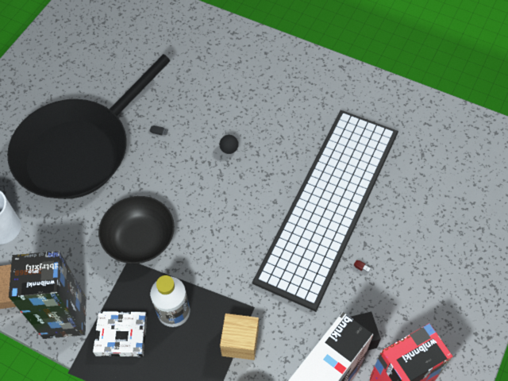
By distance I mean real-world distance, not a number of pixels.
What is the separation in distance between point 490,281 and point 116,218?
721 millimetres

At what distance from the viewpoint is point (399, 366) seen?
111.8cm

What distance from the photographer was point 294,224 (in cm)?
141.1

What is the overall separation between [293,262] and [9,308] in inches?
21.01

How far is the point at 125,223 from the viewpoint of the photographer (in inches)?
56.09

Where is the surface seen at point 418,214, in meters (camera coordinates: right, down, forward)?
(0.324, 0.048, 1.432)

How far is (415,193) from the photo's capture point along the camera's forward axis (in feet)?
4.779

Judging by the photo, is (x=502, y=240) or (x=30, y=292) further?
(x=502, y=240)

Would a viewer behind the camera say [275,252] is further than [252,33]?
No

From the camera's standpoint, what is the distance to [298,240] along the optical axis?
1.390 meters

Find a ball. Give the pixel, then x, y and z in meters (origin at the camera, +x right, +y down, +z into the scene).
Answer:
(228, 144), at (-0.051, -0.094, 1.478)

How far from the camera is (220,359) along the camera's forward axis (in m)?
1.292

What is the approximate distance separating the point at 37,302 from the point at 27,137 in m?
0.466

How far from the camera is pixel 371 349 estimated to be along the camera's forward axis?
1.299m

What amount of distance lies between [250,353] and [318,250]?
24.3cm

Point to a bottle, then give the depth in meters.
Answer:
(170,301), 1.239 meters

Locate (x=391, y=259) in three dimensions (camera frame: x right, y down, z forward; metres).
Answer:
(0.262, 0.131, 1.386)

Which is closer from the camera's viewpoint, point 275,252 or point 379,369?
point 379,369

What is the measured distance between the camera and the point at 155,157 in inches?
59.38
